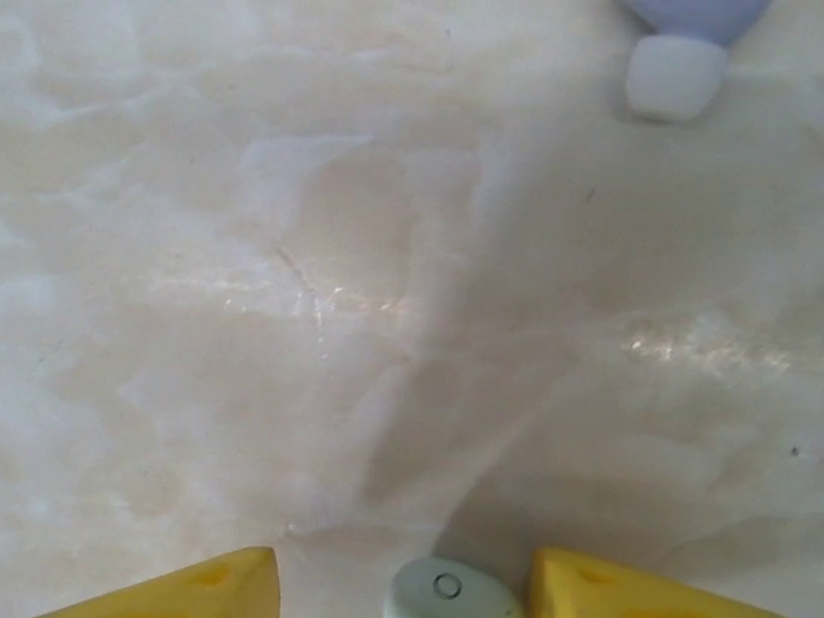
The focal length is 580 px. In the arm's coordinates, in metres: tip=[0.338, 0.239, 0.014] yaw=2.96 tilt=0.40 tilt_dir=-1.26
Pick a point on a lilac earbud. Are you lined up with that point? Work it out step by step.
Lilac earbud: at (683, 55)
Going straight down, the gripper lands at: (405, 576)
Gap right in the image: about 0.038 m
Gap up in the image: about 0.075 m
Image right, in the arm's axes = (cos(yaw), sin(yaw)) = (cos(2.96), sin(2.96)) = (-0.984, 0.181)
Image up, in the arm's axes = (-sin(yaw), cos(yaw)) = (-0.181, -0.984)
Move = gap right * image right + gap up * image up = 0.038 * (-0.984, 0.181) + 0.075 * (-0.181, -0.984) = (-0.051, -0.067) m
Goal = tip + move = (0.338, 0.239) + (-0.051, -0.067) = (0.287, 0.172) m
Distance to move = sqrt((-0.051)^2 + (-0.067)^2) = 0.084 m
Lined up (within 0.02 m)? 0.084 >= 0.02, so no
